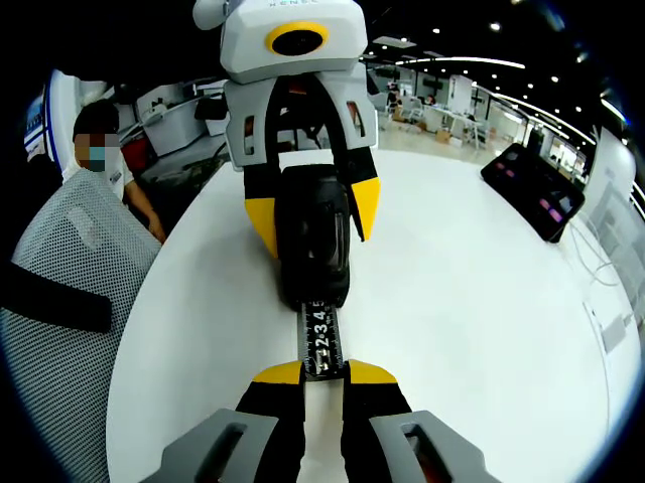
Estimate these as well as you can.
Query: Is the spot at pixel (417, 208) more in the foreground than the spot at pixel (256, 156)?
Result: No.
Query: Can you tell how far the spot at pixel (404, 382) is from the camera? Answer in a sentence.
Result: It's roughly 11.6 cm from the lens.
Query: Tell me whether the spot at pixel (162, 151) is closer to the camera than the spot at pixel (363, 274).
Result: No.
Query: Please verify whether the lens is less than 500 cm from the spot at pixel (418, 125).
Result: Yes.
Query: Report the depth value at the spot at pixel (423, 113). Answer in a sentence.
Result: The camera is 319.0 cm from the spot at pixel (423, 113).
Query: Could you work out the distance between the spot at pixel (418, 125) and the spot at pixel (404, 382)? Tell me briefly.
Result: Close to 476.0 cm.
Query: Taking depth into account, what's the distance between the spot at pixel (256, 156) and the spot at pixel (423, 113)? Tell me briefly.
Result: roughly 461.1 cm
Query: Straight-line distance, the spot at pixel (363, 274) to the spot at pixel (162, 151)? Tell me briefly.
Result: About 137.4 cm.
